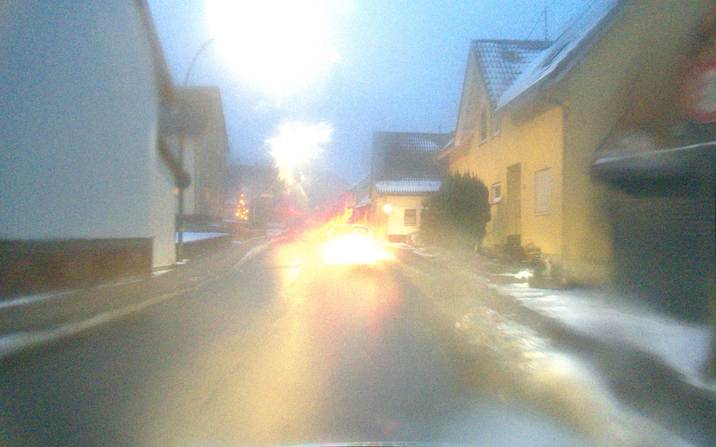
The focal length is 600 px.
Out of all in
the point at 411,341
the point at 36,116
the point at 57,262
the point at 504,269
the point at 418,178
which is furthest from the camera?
the point at 418,178

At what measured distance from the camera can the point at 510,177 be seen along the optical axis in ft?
64.3

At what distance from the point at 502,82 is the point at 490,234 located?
5225mm

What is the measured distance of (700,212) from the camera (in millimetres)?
8901

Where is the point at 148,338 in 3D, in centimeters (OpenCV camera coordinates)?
(-283, 149, 791)

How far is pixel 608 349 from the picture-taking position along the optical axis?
7051mm

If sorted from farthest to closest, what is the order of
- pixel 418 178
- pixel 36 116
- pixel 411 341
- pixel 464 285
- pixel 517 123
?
1. pixel 418 178
2. pixel 517 123
3. pixel 464 285
4. pixel 36 116
5. pixel 411 341

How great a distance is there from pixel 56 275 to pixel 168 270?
17.8ft

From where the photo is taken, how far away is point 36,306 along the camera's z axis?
10.1 metres

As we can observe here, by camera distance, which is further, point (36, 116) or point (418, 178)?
point (418, 178)

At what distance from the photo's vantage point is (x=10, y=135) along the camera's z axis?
9758mm

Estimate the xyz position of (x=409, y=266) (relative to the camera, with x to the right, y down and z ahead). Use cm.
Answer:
(144, 140, 1897)

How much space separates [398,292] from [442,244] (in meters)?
16.1

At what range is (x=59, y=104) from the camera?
10.9 m

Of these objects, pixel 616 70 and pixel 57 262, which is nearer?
pixel 57 262

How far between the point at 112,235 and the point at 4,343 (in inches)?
222

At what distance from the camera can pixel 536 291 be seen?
12.8 metres

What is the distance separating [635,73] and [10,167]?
43.9ft

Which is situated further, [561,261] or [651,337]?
[561,261]

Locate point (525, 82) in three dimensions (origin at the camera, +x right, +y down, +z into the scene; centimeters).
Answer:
(496, -401, 1850)

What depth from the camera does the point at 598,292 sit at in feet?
43.4

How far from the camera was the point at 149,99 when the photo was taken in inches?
556

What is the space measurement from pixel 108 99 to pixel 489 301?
870cm
